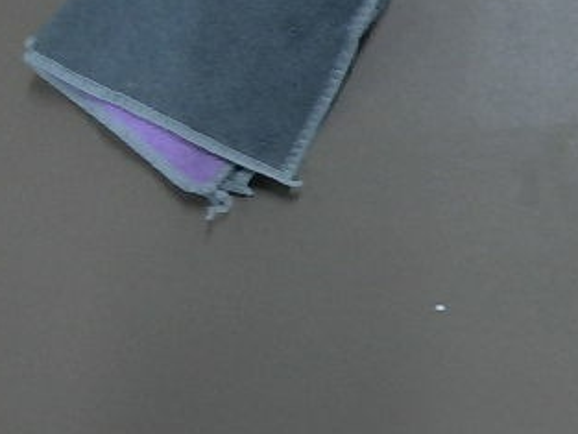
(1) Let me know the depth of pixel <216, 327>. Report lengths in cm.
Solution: 36.9 cm
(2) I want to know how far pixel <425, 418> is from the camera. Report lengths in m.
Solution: 0.348 m
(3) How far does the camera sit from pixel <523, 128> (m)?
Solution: 0.368 m
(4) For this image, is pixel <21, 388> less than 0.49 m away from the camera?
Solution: yes
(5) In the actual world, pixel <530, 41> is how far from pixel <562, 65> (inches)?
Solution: 0.7 in
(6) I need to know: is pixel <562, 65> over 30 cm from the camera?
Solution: yes
